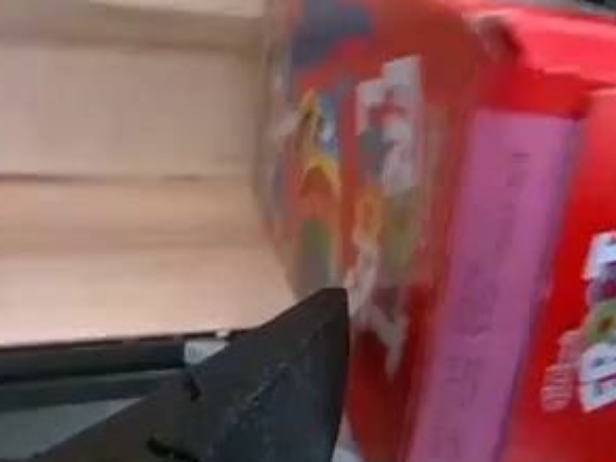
Could you estimate how far the red cereal box at column 496, row 217 is from the camera? (in m) Round it. Just the number. Answer: 0.08
Would you say pixel column 149, row 410 sits under 0.032m away from the camera? (yes/no) Answer: no
What is the Euclidean distance between pixel column 66, row 359 and the red cereal box at column 496, row 217? (in m) Round it. Just the number. Answer: 0.16
What's the camera's distance to pixel column 511, row 346? (in m) Round it. Just the number. Answer: 0.08
